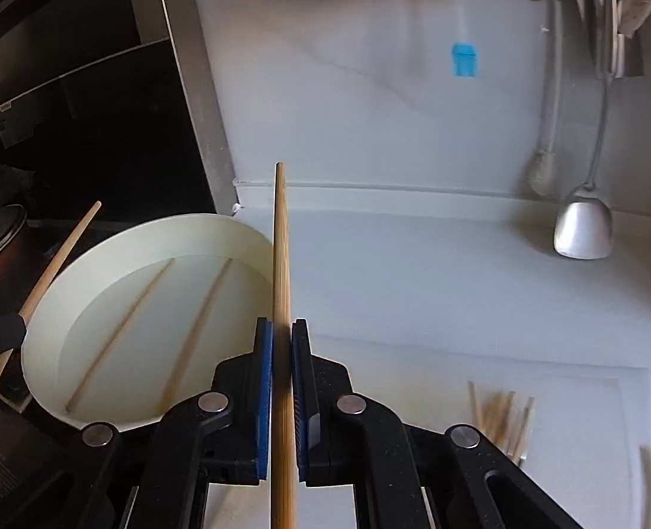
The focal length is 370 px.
the spot at pixel (x=82, y=114) distance from viewpoint: 44 centimetres.
the shiny steel spatula observed depth: 38 centimetres.
range to the spot at pixel (x=589, y=209): 37 centimetres.
